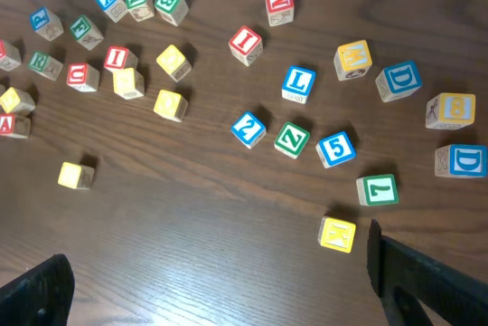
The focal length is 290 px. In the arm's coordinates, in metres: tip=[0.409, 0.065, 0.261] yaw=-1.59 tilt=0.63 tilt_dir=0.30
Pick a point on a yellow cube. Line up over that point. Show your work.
Yellow cube: at (336, 234)
Spot straight below the gripper: (260, 226)
Offset right in the image: about 0.080 m
Offset up in the image: about -0.004 m
Image right, in the arm's axes = (cos(yaw), sin(yaw)) = (cos(-1.59), sin(-1.59)) = (-0.019, -1.000)
Image up, in the arm's axes = (-sin(yaw), cos(yaw)) = (1.000, -0.019)
Move = offset right * image right + offset up * image up = 0.080 * (-0.019, -1.000) + (-0.004) * (1.000, -0.019) = (-0.006, -0.080) m
New position = tip + move = (0.409, 0.065) + (-0.006, -0.080) = (0.403, -0.015) m
Length of the move = sqrt((-0.006)^2 + (-0.080)^2) = 0.080 m
Already lined up (within 0.02 m)? 0.080 >= 0.02, so no
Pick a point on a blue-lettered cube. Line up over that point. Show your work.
Blue-lettered cube: at (300, 77)
Spot straight below the gripper: (260, 226)
Offset right in the image: about 0.051 m
Offset up in the image: about 0.167 m
Image right, in the arm's axes = (cos(yaw), sin(yaw)) = (cos(-1.59), sin(-1.59)) = (-0.019, -1.000)
Image up, in the arm's axes = (-sin(yaw), cos(yaw)) = (1.000, -0.019)
Move = offset right * image right + offset up * image up = 0.051 * (-0.019, -1.000) + 0.167 * (1.000, -0.019) = (0.166, -0.054) m
New position = tip + move = (0.409, 0.065) + (0.166, -0.054) = (0.575, 0.011) m
Length of the move = sqrt(0.166^2 + (-0.054)^2) = 0.175 m
Already lined up (within 0.02 m)? 0.175 >= 0.02, so no
